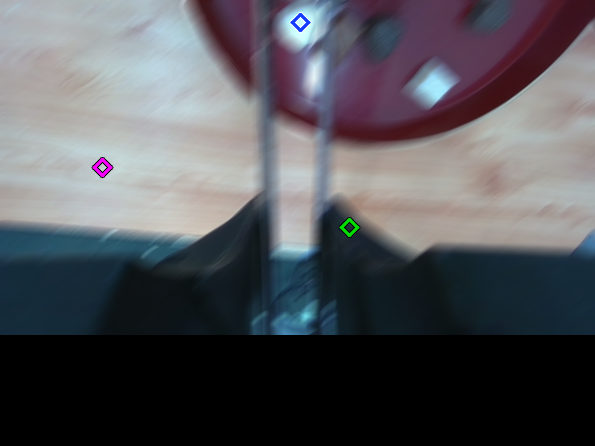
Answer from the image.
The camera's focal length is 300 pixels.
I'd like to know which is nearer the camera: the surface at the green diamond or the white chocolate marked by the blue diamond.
The surface at the green diamond sits closer.

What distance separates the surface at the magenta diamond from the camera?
I'd estimate 10.8 inches.

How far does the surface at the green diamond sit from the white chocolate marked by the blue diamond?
Straight line: 6.5 inches.

